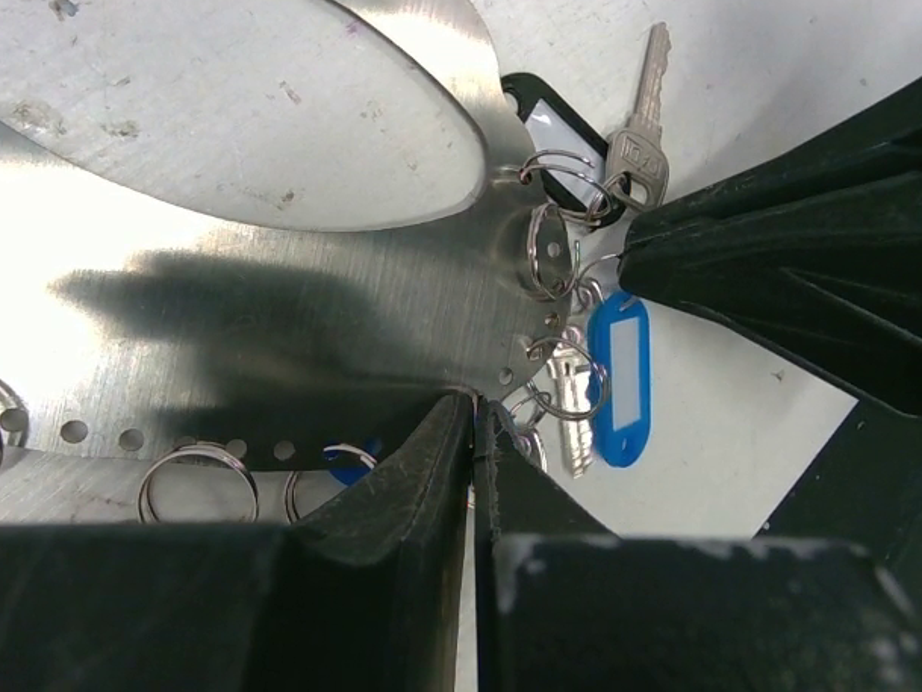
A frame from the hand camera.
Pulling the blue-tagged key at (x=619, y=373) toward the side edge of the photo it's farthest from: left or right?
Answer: Left.
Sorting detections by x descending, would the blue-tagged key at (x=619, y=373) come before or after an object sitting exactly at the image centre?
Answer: Before.
